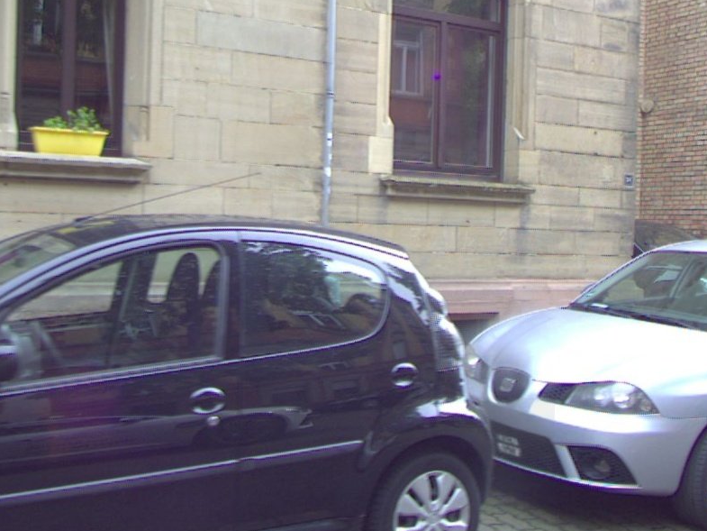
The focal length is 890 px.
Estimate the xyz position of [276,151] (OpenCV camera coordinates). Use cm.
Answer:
(-61, -84, 672)

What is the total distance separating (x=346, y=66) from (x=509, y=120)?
191 centimetres

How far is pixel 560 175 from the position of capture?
28.2ft

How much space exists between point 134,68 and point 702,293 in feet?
14.4

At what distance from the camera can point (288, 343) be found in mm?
3486

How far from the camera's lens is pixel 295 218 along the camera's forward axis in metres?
6.84

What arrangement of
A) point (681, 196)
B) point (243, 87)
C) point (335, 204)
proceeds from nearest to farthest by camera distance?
1. point (243, 87)
2. point (335, 204)
3. point (681, 196)

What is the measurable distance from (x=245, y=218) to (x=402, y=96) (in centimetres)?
529

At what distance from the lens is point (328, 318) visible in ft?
13.3

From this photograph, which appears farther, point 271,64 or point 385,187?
point 385,187

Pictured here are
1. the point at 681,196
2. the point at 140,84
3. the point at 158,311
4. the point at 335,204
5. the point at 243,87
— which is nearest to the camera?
the point at 158,311

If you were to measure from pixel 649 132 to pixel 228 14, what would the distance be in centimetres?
1091

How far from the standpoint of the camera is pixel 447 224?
7.91 metres

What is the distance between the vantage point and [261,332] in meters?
4.67

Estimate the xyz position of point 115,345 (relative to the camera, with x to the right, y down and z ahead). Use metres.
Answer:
(-1.21, 0.39, 4.43)

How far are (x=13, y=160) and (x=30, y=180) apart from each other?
19cm

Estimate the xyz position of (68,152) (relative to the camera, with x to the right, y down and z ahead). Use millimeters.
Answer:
(-1927, -729, 5811)

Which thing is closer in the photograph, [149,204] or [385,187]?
[149,204]

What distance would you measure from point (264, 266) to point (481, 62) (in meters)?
4.64

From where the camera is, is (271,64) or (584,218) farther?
(584,218)

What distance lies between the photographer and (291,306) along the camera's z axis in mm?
4694

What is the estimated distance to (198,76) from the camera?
250 inches

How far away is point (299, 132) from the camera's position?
22.3 feet
